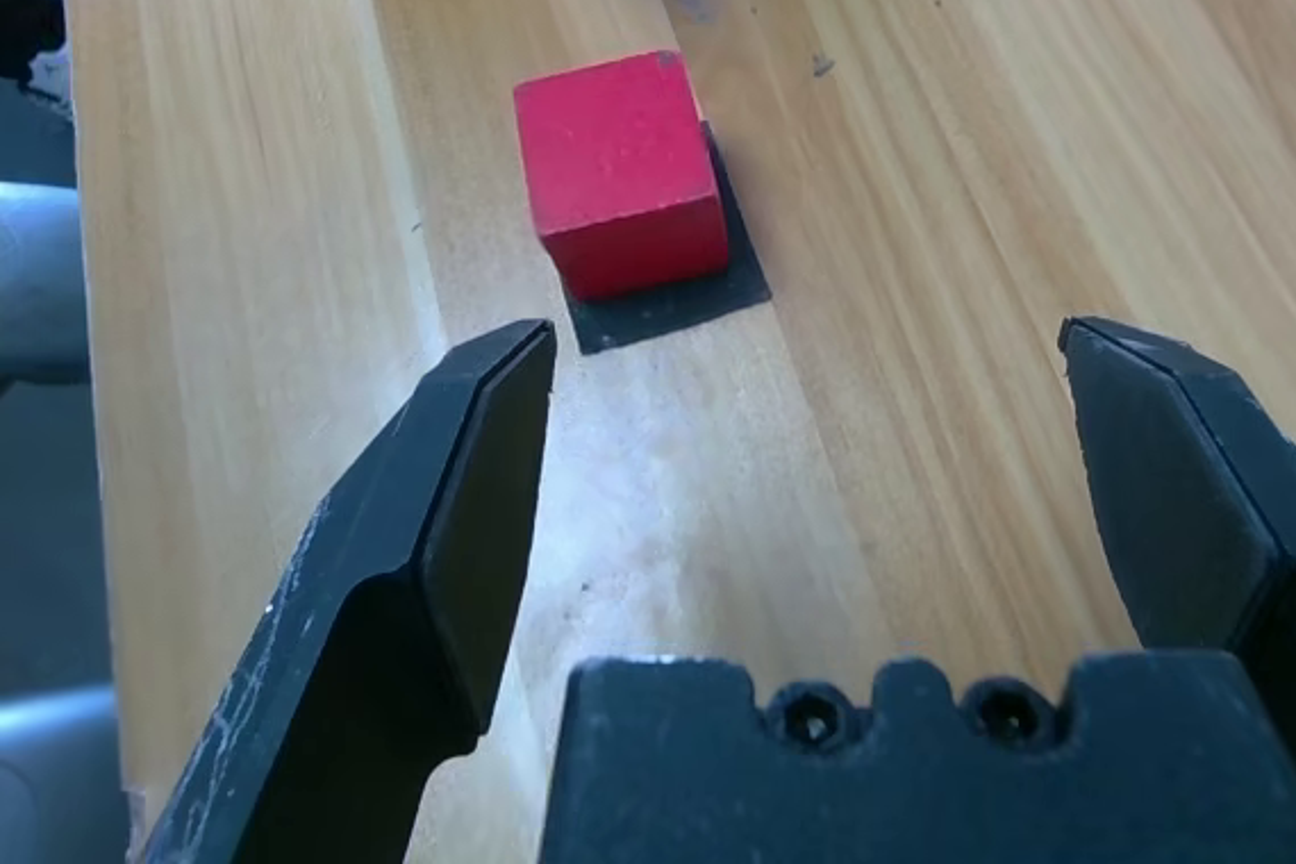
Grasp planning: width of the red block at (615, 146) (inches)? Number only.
1.6
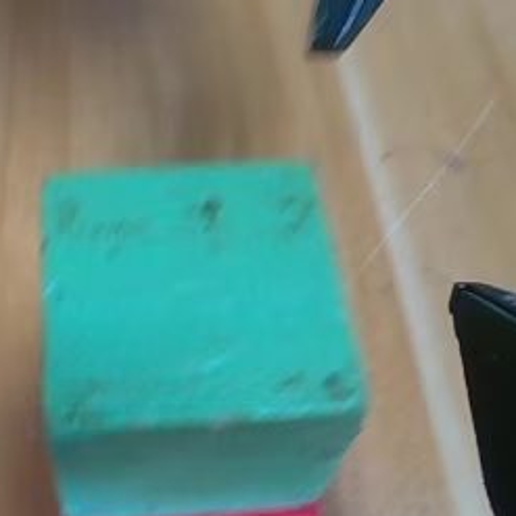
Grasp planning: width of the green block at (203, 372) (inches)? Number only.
1.6
